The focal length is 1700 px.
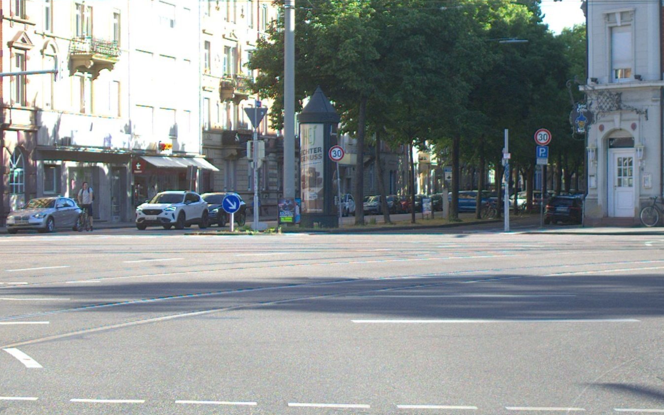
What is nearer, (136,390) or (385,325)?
(136,390)

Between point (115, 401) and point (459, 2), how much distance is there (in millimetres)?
59488

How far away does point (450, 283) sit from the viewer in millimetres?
22782

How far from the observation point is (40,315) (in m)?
17.3

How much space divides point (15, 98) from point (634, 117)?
92.3 ft

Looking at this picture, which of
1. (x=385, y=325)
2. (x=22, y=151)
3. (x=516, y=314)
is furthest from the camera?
(x=22, y=151)

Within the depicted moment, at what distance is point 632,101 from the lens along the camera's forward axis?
5894 centimetres

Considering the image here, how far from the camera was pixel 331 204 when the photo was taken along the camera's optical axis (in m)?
65.1

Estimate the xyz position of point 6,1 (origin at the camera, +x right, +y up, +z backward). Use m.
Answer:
(-14.01, 8.79, -72.60)

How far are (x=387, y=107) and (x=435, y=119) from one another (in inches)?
228

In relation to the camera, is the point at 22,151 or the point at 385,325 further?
the point at 22,151

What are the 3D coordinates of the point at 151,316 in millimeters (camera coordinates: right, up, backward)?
(-1845, -1104, -17285)

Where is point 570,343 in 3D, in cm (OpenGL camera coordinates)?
(212, -120, -1517)

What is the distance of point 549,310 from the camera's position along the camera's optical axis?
60.9 feet

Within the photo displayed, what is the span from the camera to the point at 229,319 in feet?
55.7

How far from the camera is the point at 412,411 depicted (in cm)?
1082

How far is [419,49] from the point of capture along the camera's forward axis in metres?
68.9

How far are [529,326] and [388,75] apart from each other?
52.2m

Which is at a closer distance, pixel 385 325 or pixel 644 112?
pixel 385 325

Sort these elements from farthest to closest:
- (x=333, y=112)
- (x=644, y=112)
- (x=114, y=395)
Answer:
(x=333, y=112) > (x=644, y=112) > (x=114, y=395)

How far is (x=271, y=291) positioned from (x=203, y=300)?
1927mm

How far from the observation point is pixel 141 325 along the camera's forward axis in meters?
16.3

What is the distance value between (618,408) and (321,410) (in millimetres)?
1957
